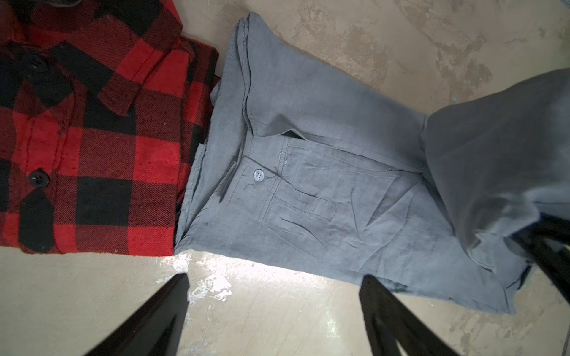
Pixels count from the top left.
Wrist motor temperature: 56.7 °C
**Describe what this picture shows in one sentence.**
A red and black checked shirt lies folded next to a grey garment on a pale, shiny surface, with dark gripper fingers at the bottom edge.

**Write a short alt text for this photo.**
Checked shirt and grey garment side by side on a pale surface, seen from a gripper camera.

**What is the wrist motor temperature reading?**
56.7 °C

**Tell me how far into the scene the grey shirt at column 324, row 190 sits, measured from the camera. Report lengths in inches. Answer in JSON.**
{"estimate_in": 10.4}

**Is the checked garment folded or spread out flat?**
The checked garment is folded.

**what is distance between the spot at pixel column 263, row 144 and the spot at pixel column 175, row 225
Report lengths in inches. Answer in JSON.**
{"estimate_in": 4.7}

**How much is the distance from the spot at pixel column 363, row 37 to the grey shirt at column 324, row 190 (inches)? Answer in JSON.**
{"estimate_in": 7.8}

